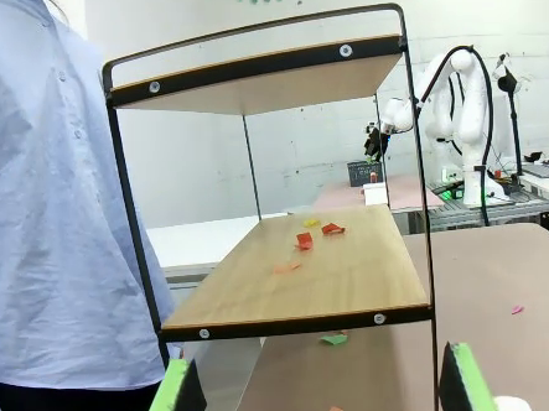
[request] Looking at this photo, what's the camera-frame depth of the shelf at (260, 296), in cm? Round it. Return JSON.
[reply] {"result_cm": 37}
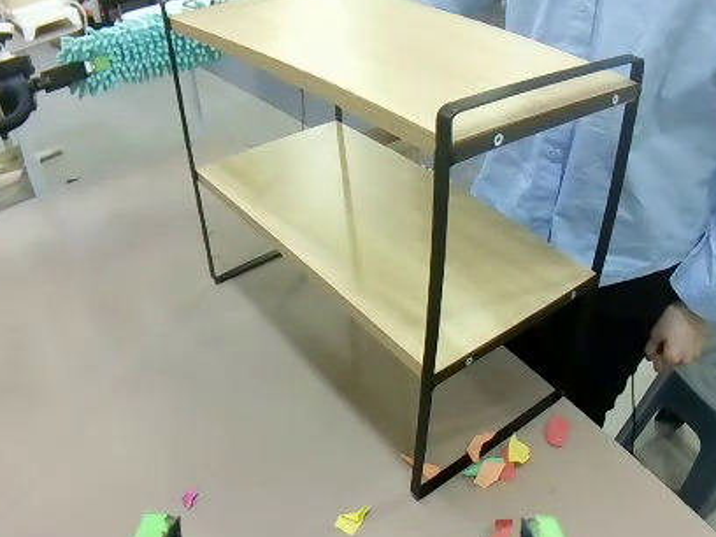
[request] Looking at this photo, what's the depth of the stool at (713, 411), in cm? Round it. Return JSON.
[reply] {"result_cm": 111}
